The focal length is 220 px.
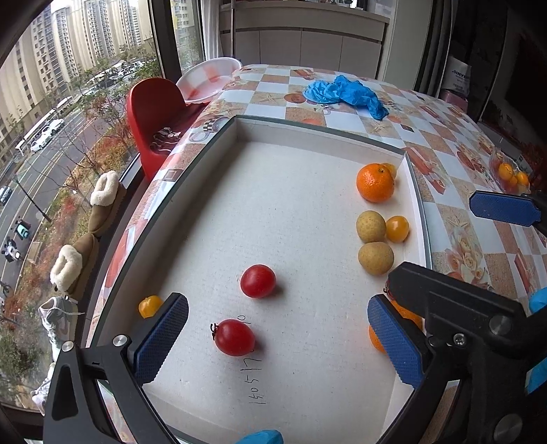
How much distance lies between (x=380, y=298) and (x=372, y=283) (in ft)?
0.19

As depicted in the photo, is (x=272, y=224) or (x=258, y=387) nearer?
(x=258, y=387)

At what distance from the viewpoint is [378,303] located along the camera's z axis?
0.308ft

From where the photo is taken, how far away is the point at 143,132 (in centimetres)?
65.9

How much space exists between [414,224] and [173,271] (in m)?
0.21

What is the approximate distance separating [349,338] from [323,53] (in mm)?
1674

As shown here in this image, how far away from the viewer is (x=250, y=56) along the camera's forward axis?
1224 mm

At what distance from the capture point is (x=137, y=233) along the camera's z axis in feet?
0.58

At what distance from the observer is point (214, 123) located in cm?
28.4

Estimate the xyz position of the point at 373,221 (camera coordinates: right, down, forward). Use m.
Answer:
(0.078, -0.001, 0.157)

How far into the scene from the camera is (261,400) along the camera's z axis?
101mm

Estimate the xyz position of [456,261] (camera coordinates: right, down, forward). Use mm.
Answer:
(188, 38, 160)

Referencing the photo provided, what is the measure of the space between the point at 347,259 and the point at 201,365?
13.5 cm

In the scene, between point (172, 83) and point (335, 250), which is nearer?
point (335, 250)

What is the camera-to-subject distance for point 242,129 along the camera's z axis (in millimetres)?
249

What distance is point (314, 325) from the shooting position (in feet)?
0.43

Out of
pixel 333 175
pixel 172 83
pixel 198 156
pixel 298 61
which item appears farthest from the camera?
pixel 298 61
